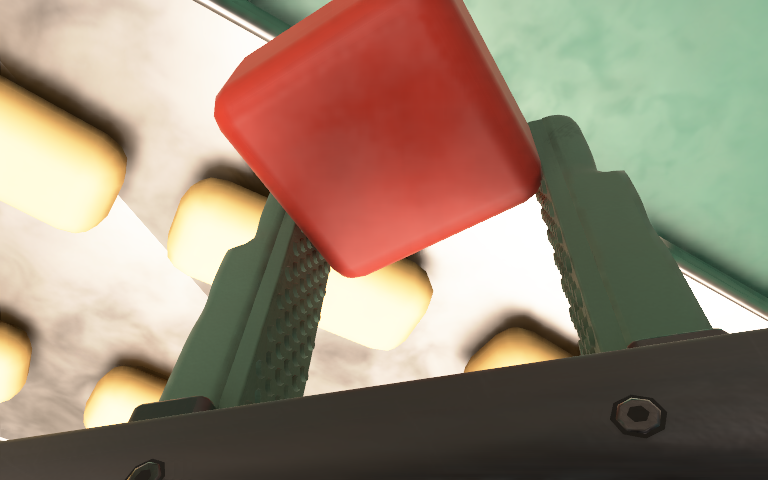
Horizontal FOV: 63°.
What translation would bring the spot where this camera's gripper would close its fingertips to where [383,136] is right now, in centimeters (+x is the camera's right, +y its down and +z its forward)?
(-1.0, -0.5, -3.7)

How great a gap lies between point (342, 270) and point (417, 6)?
0.057 meters

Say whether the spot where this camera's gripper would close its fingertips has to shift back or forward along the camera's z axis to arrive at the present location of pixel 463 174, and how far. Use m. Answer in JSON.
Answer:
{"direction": "back", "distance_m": 0.033}

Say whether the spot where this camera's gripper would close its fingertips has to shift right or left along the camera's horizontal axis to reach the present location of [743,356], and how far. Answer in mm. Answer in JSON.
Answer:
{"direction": "right", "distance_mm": 24}

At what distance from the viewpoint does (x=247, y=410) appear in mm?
71

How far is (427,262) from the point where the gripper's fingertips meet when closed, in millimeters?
394

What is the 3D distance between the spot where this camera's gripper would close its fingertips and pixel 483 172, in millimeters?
35

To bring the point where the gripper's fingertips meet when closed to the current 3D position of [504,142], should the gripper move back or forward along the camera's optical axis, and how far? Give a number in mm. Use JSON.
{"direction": "back", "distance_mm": 37}

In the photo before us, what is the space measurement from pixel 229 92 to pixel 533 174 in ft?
0.194

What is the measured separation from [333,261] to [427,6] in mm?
56

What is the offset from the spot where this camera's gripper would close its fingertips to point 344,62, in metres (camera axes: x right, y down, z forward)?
(-0.017, -0.016, -0.044)

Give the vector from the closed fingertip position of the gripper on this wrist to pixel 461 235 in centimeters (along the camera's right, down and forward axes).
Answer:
(5.5, 1.0, 37.4)

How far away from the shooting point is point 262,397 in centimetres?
9.8

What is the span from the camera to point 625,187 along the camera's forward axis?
0.357 feet

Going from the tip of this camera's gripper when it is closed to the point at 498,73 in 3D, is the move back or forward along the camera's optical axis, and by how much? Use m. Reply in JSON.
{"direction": "back", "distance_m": 0.029}

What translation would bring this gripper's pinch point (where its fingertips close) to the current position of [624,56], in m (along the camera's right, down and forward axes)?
(0.160, -0.115, 0.290)

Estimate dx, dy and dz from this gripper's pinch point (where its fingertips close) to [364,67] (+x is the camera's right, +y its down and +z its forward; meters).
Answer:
(-0.013, -0.016, -0.044)

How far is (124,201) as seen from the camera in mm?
523

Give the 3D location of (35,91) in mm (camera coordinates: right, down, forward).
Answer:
(-262, -112, 471)

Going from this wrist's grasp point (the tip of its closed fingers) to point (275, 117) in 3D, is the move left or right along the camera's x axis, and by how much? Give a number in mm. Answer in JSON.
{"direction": "left", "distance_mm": 30}
